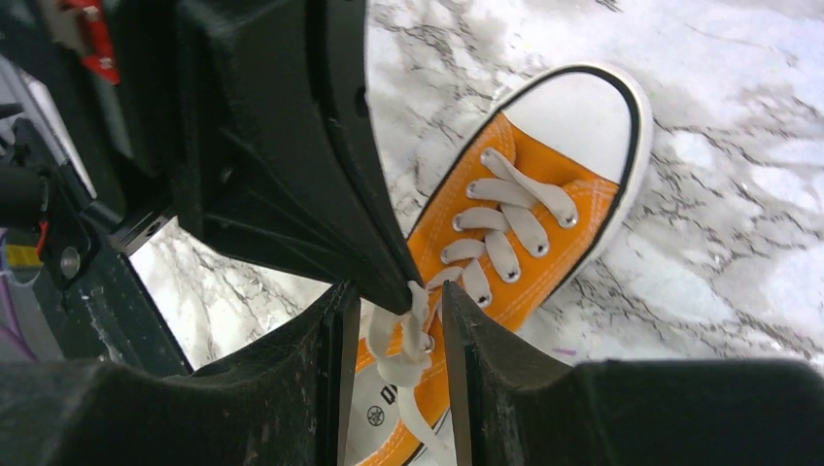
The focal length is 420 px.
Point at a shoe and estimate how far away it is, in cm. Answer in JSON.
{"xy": [525, 213], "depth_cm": 18.4}
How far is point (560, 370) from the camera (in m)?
0.07
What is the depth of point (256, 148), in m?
0.09
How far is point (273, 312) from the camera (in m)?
0.30
